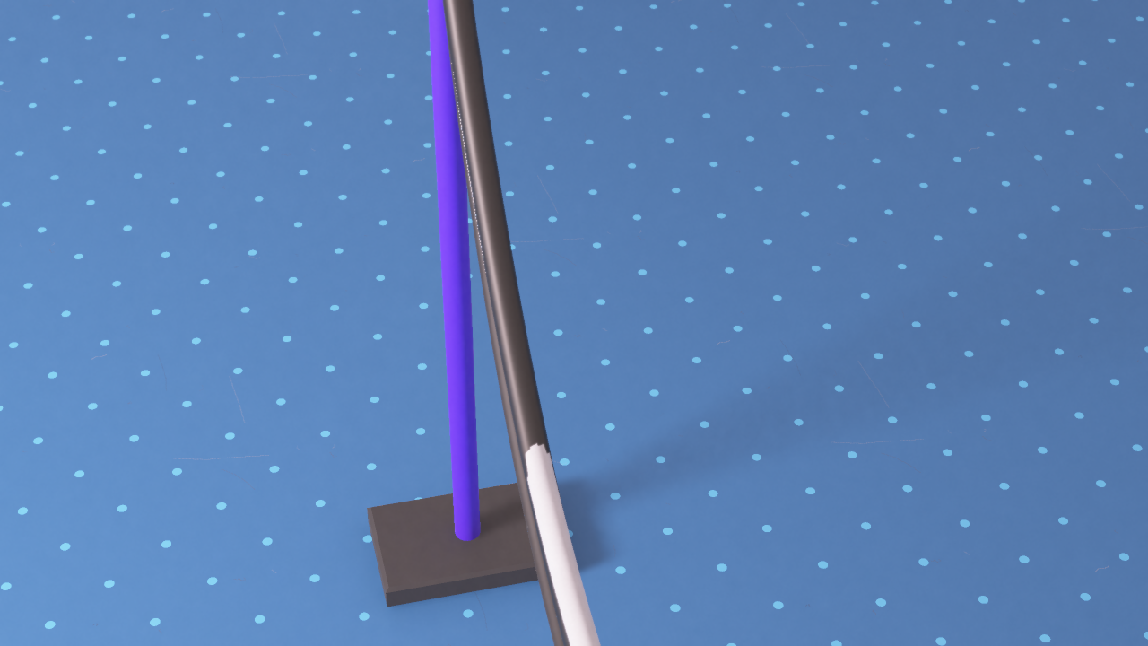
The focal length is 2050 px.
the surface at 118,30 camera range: 147.2 cm
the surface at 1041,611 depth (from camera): 107.3 cm
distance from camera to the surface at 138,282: 126.7 cm
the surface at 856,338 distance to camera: 123.1 cm
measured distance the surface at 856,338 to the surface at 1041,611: 22.5 cm
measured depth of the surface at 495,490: 111.6 cm
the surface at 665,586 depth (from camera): 108.5 cm
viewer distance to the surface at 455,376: 100.8 cm
